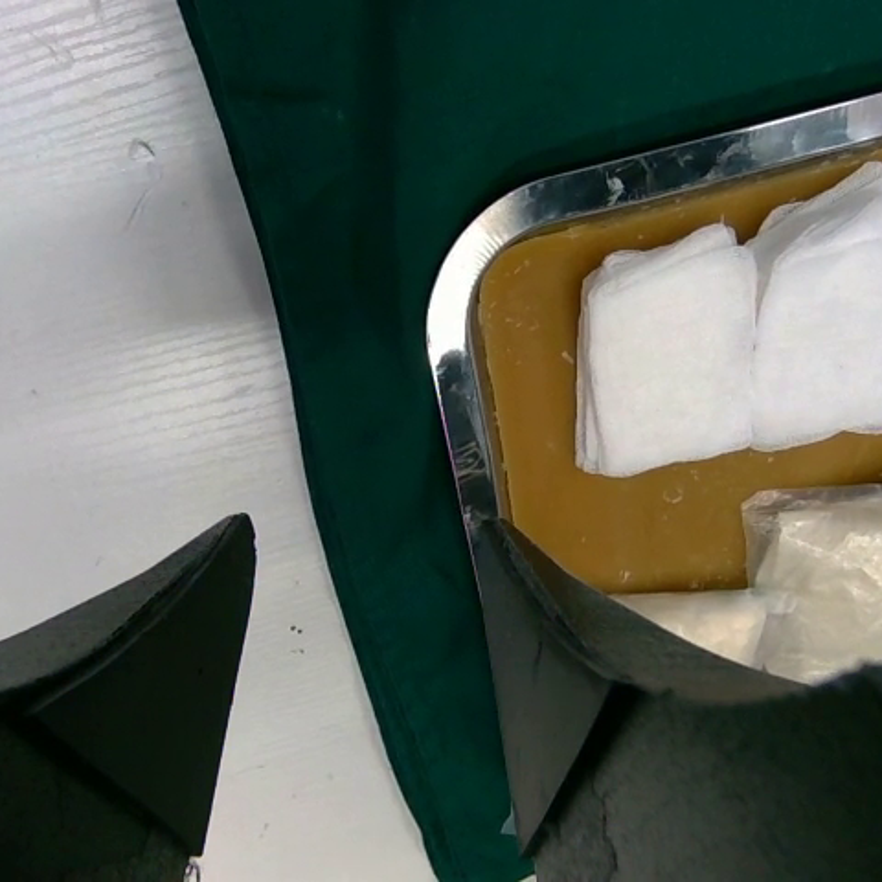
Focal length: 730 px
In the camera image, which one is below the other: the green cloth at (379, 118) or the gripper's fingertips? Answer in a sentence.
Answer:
The gripper's fingertips appear below the green cloth at (379, 118) in the camera image.
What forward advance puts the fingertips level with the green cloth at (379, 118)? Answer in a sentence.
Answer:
Along the tool axis, the green cloth at (379, 118) sits beyond the tool tip by 3.7 inches.
